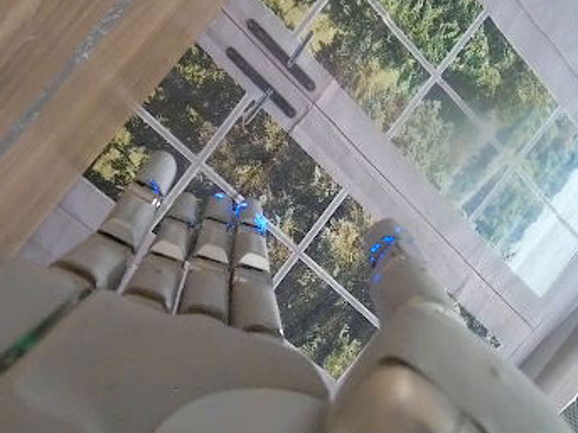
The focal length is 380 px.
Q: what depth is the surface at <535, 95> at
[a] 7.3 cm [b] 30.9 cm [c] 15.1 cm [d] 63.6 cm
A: d
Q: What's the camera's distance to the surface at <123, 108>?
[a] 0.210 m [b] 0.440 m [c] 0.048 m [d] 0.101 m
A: b
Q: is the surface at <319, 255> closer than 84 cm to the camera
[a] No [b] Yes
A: b
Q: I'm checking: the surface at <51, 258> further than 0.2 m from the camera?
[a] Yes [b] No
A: a
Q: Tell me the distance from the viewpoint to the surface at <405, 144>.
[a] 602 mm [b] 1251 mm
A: a
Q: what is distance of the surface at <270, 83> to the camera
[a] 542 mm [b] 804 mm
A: a
